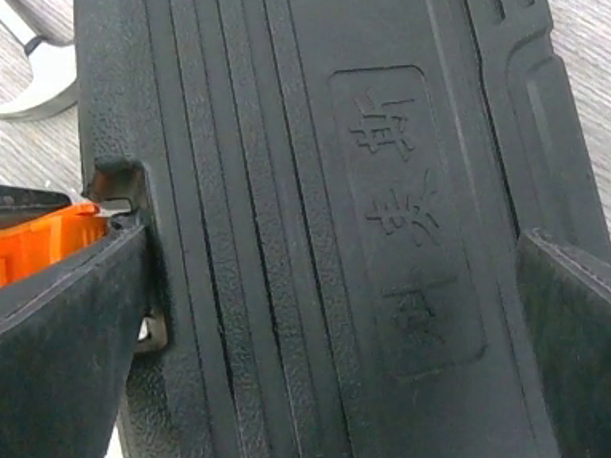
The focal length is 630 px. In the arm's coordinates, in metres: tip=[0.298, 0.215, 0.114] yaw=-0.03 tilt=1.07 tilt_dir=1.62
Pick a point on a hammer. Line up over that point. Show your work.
Hammer: at (51, 93)
Spot straight below the gripper: (334, 242)
Error right in the picture ≈ -0.136 m
Error up in the picture ≈ 0.070 m
Picture right, in the arm's axes = (cos(yaw), sin(yaw)) = (cos(-0.03), sin(-0.03)) = (1.000, -0.030)
Picture up, in the arm's axes = (-sin(yaw), cos(yaw)) = (0.030, 1.000)
Move = error right · picture right + error up · picture up = -0.136 · (1.000, -0.030) + 0.070 · (0.030, 1.000) = (-0.134, 0.074) m
New position = tip + move = (0.298, 0.215) + (-0.134, 0.074) = (0.164, 0.289) m
Distance to move = √((-0.134)² + 0.074²) = 0.153 m
Already lined up (within 0.02 m)? 0.153 ≥ 0.02, so no
